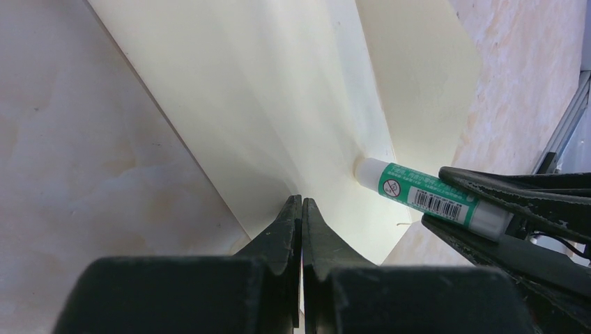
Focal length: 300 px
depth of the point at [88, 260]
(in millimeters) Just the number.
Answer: 101
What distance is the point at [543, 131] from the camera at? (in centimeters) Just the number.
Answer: 43.7
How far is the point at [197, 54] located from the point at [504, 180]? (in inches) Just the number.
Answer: 5.5
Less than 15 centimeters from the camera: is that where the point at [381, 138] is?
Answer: No.
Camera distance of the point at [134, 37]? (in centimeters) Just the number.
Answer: 9.6
